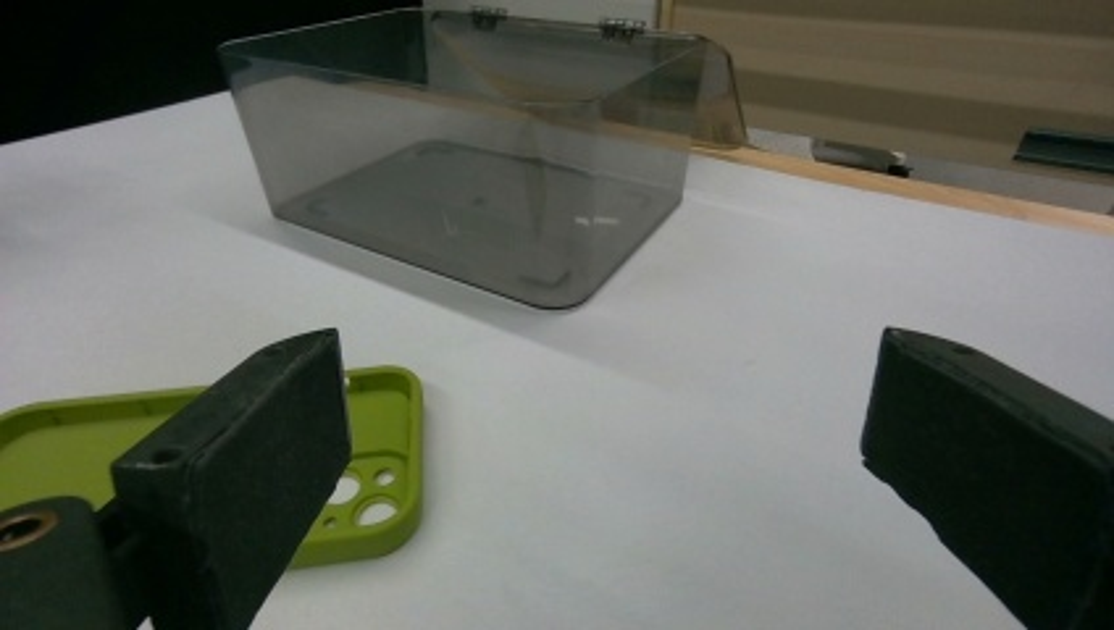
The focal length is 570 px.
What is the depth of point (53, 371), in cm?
23.8
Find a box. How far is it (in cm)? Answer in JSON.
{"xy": [468, 137], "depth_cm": 24.1}
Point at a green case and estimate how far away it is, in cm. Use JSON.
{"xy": [64, 437], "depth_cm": 20.5}
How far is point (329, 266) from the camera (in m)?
0.31
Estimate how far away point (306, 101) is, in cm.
28.2
